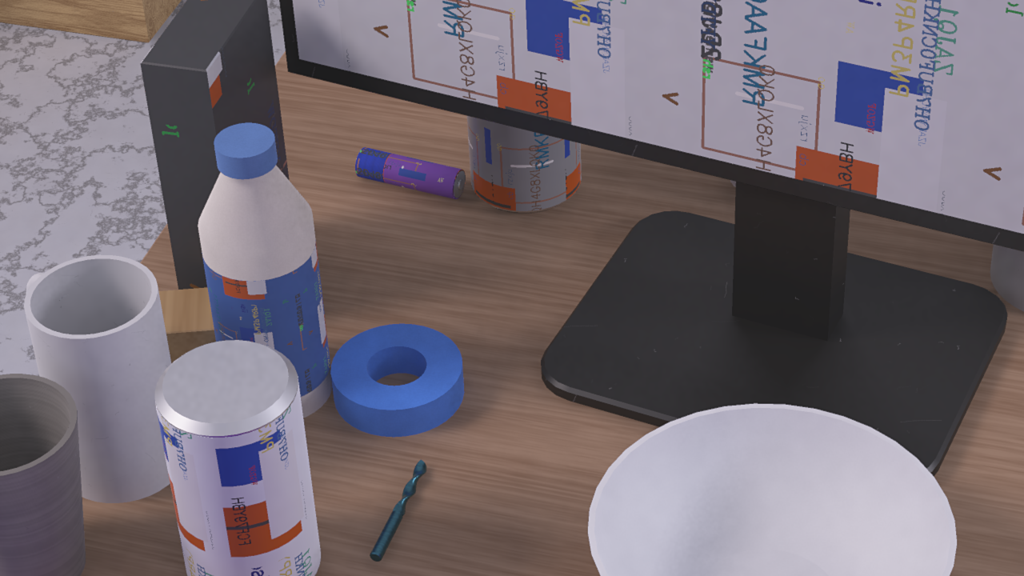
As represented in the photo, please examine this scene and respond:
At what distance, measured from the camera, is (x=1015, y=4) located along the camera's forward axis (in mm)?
1028

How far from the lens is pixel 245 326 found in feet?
3.777

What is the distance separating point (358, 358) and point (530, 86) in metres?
0.171

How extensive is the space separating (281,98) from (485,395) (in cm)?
31.8

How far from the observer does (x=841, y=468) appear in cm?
110.3

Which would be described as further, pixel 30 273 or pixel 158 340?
pixel 30 273

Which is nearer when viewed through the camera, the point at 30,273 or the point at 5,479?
the point at 5,479

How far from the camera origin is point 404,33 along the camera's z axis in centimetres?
120.2

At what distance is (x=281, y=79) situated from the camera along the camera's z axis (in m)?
1.449

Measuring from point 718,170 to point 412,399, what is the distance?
19.9 cm

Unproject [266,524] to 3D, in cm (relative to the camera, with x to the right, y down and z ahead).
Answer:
(-11.4, 11.0, 105.1)

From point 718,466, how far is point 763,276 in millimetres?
137

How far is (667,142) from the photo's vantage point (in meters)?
1.166

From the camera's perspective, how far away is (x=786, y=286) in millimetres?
1202

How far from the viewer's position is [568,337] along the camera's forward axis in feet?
4.013

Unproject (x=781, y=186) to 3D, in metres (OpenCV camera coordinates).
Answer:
(0.137, -0.052, 1.151)

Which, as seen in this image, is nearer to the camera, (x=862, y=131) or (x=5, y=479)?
(x=5, y=479)
